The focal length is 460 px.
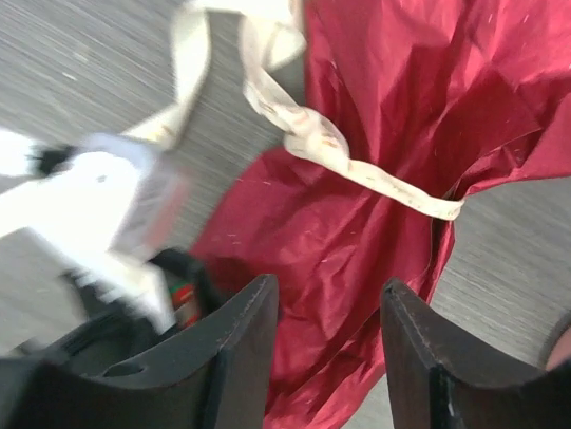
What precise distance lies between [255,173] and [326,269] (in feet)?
0.258

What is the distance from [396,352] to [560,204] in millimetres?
256

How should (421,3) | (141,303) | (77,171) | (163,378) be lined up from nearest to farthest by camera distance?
1. (163,378)
2. (77,171)
3. (141,303)
4. (421,3)

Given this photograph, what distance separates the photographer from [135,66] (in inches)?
12.50

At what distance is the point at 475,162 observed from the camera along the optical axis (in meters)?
0.274

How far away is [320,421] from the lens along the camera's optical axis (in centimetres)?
30.0

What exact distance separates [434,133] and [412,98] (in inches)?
1.04

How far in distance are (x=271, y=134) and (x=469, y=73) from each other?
0.439 feet

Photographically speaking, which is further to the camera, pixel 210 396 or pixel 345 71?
pixel 345 71

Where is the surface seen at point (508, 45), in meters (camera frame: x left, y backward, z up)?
(-0.139, -0.274, 0.105)

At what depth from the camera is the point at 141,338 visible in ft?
0.665

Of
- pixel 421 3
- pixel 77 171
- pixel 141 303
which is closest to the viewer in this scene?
pixel 77 171

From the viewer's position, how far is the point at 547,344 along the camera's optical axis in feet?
1.003

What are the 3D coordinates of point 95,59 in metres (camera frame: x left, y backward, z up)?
(0.124, -0.319, 0.102)

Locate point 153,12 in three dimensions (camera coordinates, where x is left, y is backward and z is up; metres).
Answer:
(0.086, -0.315, 0.133)

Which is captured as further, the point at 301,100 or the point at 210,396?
the point at 301,100

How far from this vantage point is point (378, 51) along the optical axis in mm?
283

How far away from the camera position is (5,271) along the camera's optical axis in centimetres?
33.2

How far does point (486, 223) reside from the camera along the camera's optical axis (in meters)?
0.305

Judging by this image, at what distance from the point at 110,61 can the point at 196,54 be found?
59mm

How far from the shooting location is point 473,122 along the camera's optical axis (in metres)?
0.279

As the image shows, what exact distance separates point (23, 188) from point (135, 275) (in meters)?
0.185

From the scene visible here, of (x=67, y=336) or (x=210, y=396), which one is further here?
(x=67, y=336)
